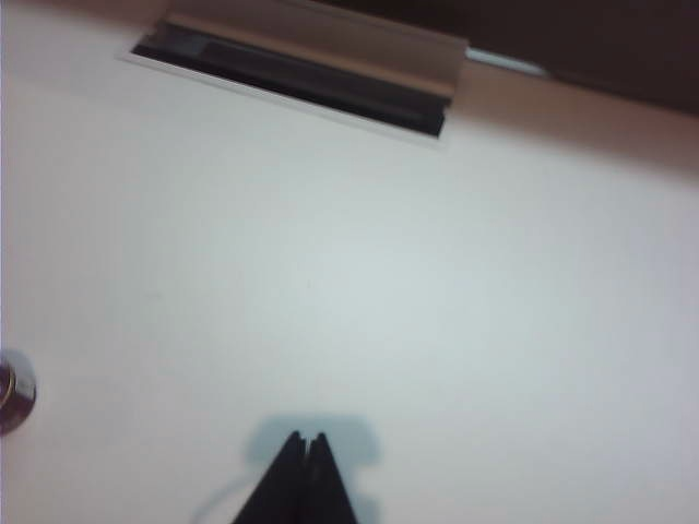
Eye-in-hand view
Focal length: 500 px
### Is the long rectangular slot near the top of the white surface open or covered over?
The slot looks open, with a dark gap showing.

### From where the camera sits, does the spot at pixel 319,255 lie nearer than the can at pixel 13,391? Write 1 for yes and 0 for no.
0

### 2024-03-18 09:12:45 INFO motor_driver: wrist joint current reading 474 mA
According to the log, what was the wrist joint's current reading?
474 mA

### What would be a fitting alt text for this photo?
A robot's dark gripper tip points over a mostly bare white surface, with a small dark round object at the left edge.

### What depth would a depth sensor at the camera report for the spot at pixel 298,311? No need to be exact.
roughly 0.43 m

### Report the depth value at the point at pixel 318,66. No need to be exact.
roughly 0.59 m

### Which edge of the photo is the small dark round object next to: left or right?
Left

